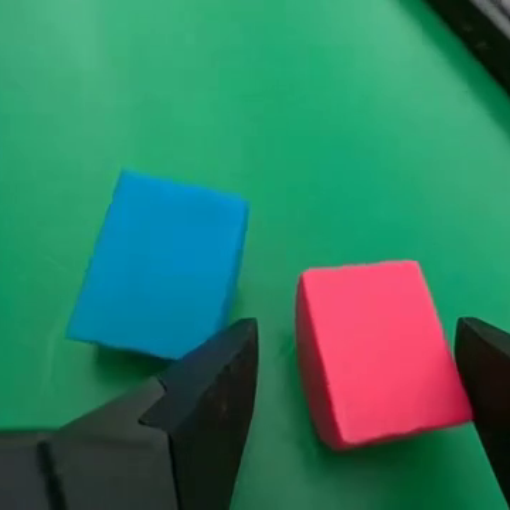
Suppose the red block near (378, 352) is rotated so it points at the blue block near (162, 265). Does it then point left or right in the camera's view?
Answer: left
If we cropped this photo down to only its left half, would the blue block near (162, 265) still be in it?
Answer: yes
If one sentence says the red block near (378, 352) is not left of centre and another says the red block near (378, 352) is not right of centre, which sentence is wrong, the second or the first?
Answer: the second
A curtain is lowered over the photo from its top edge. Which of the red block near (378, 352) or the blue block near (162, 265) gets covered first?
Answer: the blue block
